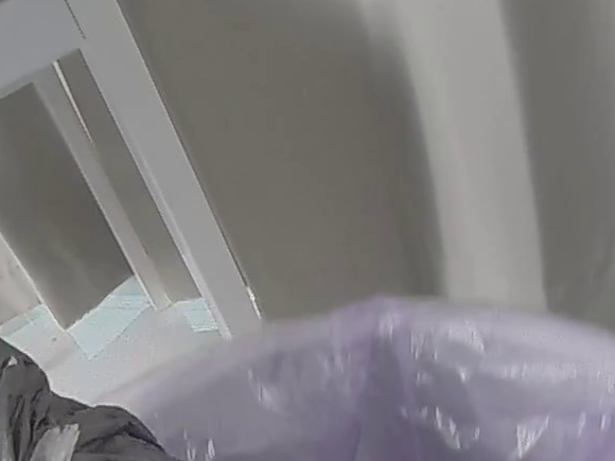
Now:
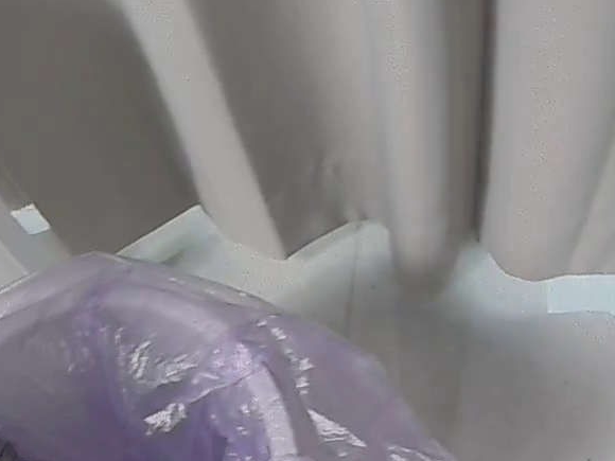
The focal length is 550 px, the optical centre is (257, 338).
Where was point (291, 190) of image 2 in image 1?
[575, 279]
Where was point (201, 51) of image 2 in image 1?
[509, 67]
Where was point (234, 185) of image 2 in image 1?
[508, 266]
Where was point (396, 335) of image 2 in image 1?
out of view
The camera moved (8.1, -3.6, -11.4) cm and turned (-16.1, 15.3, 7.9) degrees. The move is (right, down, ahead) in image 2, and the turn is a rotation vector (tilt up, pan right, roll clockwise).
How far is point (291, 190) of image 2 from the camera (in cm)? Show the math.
Match in image 1: (575, 279)
Lens distortion: too large to triangulate
Depth ≈ 47.9 cm
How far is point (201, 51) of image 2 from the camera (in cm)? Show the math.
Match in image 1: (509, 67)
Lens distortion: too large to triangulate
Depth ≈ 35.1 cm
